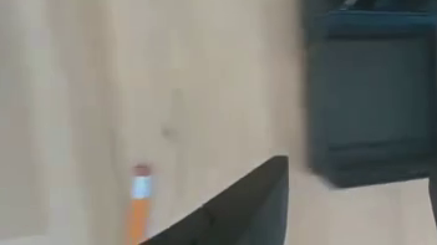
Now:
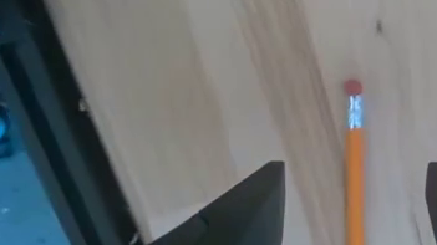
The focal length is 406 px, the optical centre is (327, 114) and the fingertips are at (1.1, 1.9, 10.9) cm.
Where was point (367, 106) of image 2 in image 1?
[150, 185]
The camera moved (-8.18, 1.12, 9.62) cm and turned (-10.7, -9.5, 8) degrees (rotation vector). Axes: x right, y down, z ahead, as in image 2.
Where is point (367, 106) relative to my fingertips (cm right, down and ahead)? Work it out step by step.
Same point in image 1: (150, 185)
Lens distortion: small
With the camera's turn undone = (150, 185) rotated by (10.7, 9.5, -8) degrees = (233, 124)
Disparity in x = 233 - 367 = -134 px
Pixels from centre = 233 - 327 = -94 px
Depth = (focal length × move right - pixels from centre × move ahead) / disparity = (406 × (-8.18) - (-94) × 9.62) / (-134) = (-3321.08 - (-904.28)) / (-134) = -2416.8 / (-134) = 18.0 cm
Right of the camera = (x - centre x) × depth / focal length = (367 - 327) × 18.0 / 406 = 1.8 cm
Down from the camera = (y - centre y) × depth / focal length = (106 - 114) × 18.0 / 406 = -0.4 cm
From the fingertips = (right, down, depth) - fingertips = (1.8, -0.4, 18.0) - (1.1, 1.9, 10.9) = (0.7, -2.3, 7.1) cm
If I closed now, would that point be between the fingertips? no
